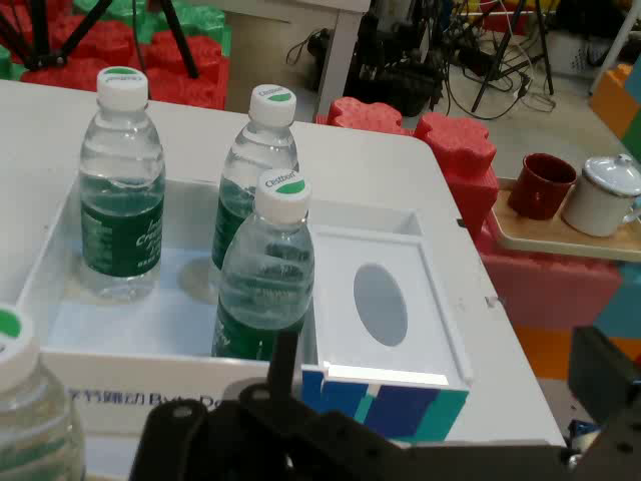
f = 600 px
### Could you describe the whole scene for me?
A white table holds a white tray with three water bottles and a compartment with an oval opening, and another bottle stands in the near left corner. Around the table are big toy-like building blocks in red, green, orange and blue, with a dark red cup and a white lidded mug on a small wooden tray at the right. Tripod legs and cables are visible in the background, and dark gripper parts show along the bottom edge.

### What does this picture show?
It shows a robot gripper's view of water bottles in a white organiser tray on a table, with colourful oversized blocks and equipment around it.

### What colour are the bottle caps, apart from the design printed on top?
White

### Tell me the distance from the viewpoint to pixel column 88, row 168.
0.416 m

